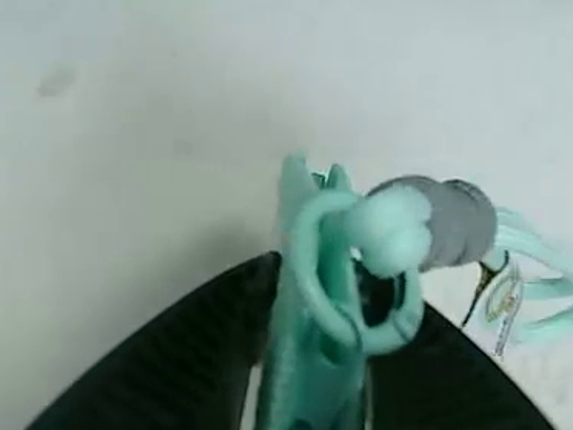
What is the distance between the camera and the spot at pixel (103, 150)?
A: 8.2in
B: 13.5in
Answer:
B: 13.5in
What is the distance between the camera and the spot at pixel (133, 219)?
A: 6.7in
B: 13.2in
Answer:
B: 13.2in
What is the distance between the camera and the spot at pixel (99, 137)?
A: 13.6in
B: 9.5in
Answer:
A: 13.6in
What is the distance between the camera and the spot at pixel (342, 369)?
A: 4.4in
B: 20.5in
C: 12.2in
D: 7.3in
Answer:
A: 4.4in
